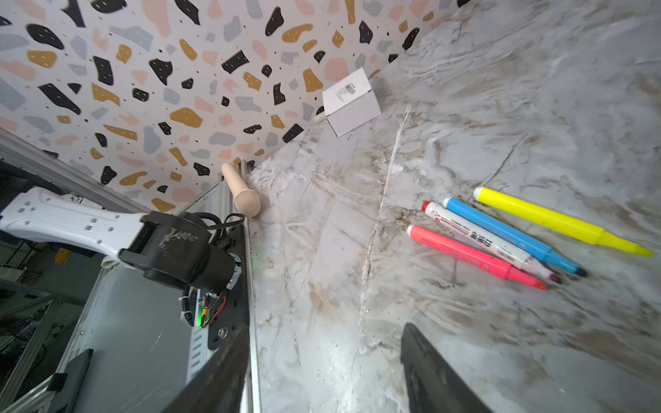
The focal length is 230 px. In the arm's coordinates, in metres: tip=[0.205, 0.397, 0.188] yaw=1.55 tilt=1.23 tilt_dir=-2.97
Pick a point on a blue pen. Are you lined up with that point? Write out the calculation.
Blue pen: at (524, 241)
Where the gripper would land if lowered straight down: (415, 384)
Gap right in the picture ~ 0.122 m
Gap up in the picture ~ 0.091 m
Picture right, in the arm's axes = (cos(yaw), sin(yaw)) = (cos(1.55), sin(1.55)) = (0.021, 1.000)
Picture up, in the arm's axes = (-sin(yaw), cos(yaw)) = (-1.000, 0.021)
Move = gap right * picture right + gap up * picture up = 0.122 * (0.021, 1.000) + 0.091 * (-1.000, 0.021) = (-0.088, 0.124) m
Target = tip + move = (0.205, 0.397) + (-0.088, 0.124) = (0.117, 0.521) m
Length of the move = sqrt((-0.088)**2 + 0.124**2) = 0.152 m
Lined up (within 0.02 m)? 0.152 >= 0.02, so no
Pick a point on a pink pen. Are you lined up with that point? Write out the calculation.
Pink pen: at (460, 251)
Where the gripper would land if lowered straight down: (415, 384)
Gap right in the picture ~ 0.071 m
Gap up in the picture ~ 0.095 m
Picture right, in the arm's axes = (cos(yaw), sin(yaw)) = (cos(1.55), sin(1.55)) = (0.021, 1.000)
Picture up, in the arm's axes = (-sin(yaw), cos(yaw)) = (-1.000, 0.021)
Move = gap right * picture right + gap up * picture up = 0.071 * (0.021, 1.000) + 0.095 * (-1.000, 0.021) = (-0.094, 0.073) m
Target = tip + move = (0.205, 0.397) + (-0.094, 0.073) = (0.111, 0.470) m
Length of the move = sqrt((-0.094)**2 + 0.073**2) = 0.119 m
Lined up (within 0.02 m)? 0.119 >= 0.02, so no
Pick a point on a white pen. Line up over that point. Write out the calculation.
White pen: at (501, 248)
Where the gripper would land if lowered straight down: (415, 384)
Gap right in the picture ~ 0.103 m
Gap up in the picture ~ 0.088 m
Picture right, in the arm's axes = (cos(yaw), sin(yaw)) = (cos(1.55), sin(1.55)) = (0.021, 1.000)
Picture up, in the arm's axes = (-sin(yaw), cos(yaw)) = (-1.000, 0.021)
Move = gap right * picture right + gap up * picture up = 0.103 * (0.021, 1.000) + 0.088 * (-1.000, 0.021) = (-0.086, 0.105) m
Target = tip + move = (0.205, 0.397) + (-0.086, 0.105) = (0.119, 0.502) m
Length of the move = sqrt((-0.086)**2 + 0.105**2) = 0.136 m
Lined up already (within 0.02 m)? 0.136 >= 0.02, so no
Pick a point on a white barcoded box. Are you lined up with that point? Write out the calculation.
White barcoded box: at (352, 108)
Where the gripper would land if lowered straight down: (415, 384)
Gap right in the picture ~ -0.008 m
Gap up in the picture ~ 0.367 m
Picture right, in the arm's axes = (cos(yaw), sin(yaw)) = (cos(1.55), sin(1.55)) = (0.021, 1.000)
Picture up, in the arm's axes = (-sin(yaw), cos(yaw)) = (-1.000, 0.021)
Move = gap right * picture right + gap up * picture up = -0.008 * (0.021, 1.000) + 0.367 * (-1.000, 0.021) = (-0.367, 0.000) m
Target = tip + move = (0.205, 0.397) + (-0.367, 0.000) = (-0.162, 0.397) m
Length of the move = sqrt((-0.367)**2 + 0.000**2) = 0.367 m
Lined up (within 0.02 m)? 0.367 >= 0.02, so no
